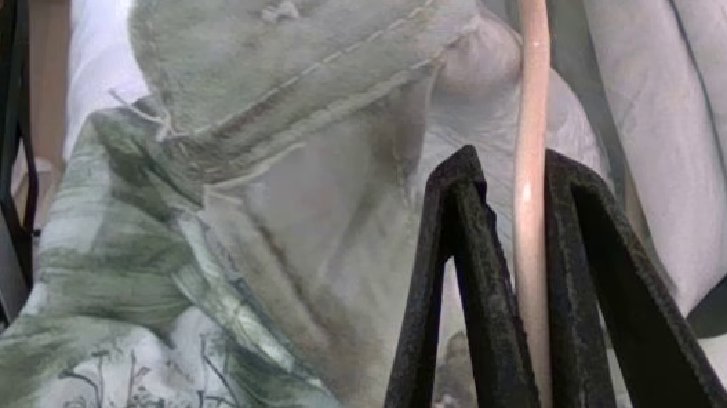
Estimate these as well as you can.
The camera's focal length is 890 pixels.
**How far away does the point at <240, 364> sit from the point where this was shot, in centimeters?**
roughly 38.3 centimeters

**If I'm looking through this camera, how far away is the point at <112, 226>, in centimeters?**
roughly 42.1 centimeters

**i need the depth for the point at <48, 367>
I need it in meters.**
roughly 0.402 meters

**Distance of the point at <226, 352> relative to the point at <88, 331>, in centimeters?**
roughly 6.4 centimeters

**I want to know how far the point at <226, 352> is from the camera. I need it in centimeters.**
roughly 38.6 centimeters

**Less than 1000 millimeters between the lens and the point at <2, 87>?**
yes

